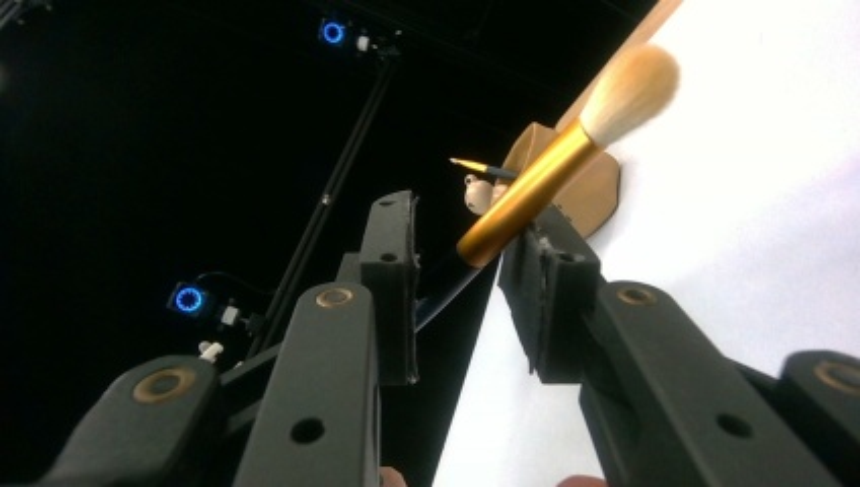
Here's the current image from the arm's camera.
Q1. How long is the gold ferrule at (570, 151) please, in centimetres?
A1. I'd guess 3.7 cm.

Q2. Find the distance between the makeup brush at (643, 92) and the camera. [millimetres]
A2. I'd estimate 73 mm.

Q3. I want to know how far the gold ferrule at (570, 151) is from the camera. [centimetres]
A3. It's about 8.5 cm away.

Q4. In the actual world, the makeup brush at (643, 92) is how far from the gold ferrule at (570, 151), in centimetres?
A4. Best guess: 1.6 cm.

